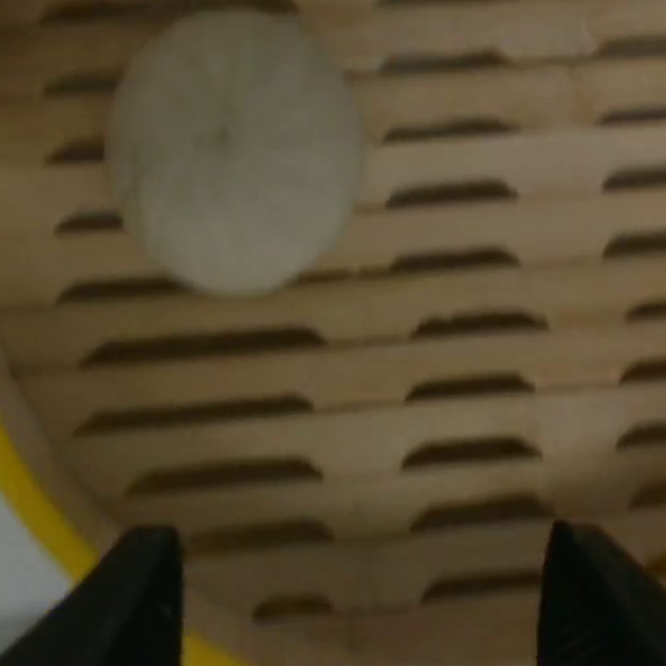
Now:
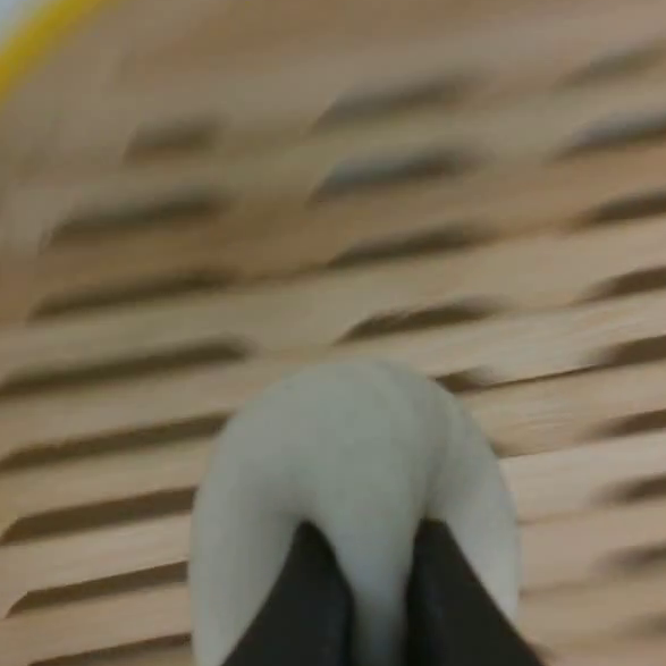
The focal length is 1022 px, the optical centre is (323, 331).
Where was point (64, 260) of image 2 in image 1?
out of view
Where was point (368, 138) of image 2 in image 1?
out of view
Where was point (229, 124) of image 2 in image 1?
out of view
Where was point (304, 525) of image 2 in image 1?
on the gripper
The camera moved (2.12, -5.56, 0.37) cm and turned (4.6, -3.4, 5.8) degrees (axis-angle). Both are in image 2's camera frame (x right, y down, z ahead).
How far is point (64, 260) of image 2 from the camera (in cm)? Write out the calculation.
In image 1: out of view, so can't triangulate
Depth ≈ 22.3 cm
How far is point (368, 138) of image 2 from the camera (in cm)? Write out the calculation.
In image 1: out of view, so can't triangulate
Depth ≈ 22.4 cm
